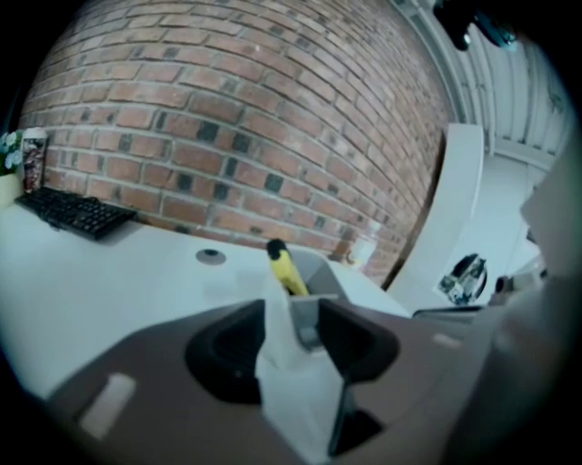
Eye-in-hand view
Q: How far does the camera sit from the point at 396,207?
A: 55.6 centimetres.
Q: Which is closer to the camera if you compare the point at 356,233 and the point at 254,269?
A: The point at 254,269.
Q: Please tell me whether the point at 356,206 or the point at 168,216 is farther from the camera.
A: The point at 356,206.
